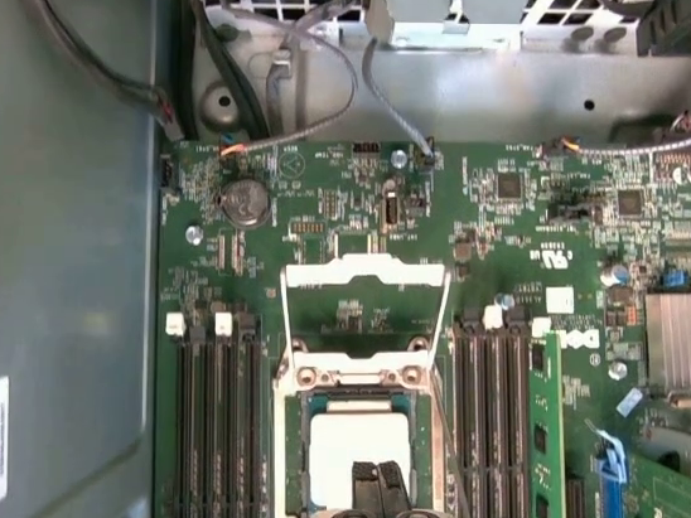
the depth at pixel x=339, y=454 in cm? Answer: 21 cm
Estimate the distance between the camera and pixel x=554, y=454. In cm, please. Answer: 20 cm
What depth does the camera see pixel x=358, y=393 at in cm? Answer: 22 cm
How far does pixel x=285, y=451 lie from the point of view of this shot in cm? Answer: 22 cm
Tell me the distance from the viewpoint to pixel x=588, y=469. In cm, please. Answer: 22 cm
how far away is pixel x=223, y=323 from pixel x=354, y=387
In cm, please. Answer: 6 cm
